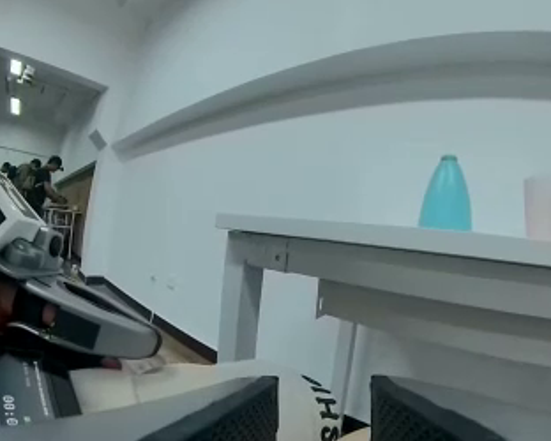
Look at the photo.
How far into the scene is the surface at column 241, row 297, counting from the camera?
17.7 in
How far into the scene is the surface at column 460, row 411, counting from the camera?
2.2 in
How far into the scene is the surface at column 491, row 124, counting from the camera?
30.1 in
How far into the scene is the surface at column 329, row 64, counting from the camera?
44.1 in
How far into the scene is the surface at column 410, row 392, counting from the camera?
3.0 in
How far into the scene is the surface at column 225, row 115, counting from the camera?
66.3 in
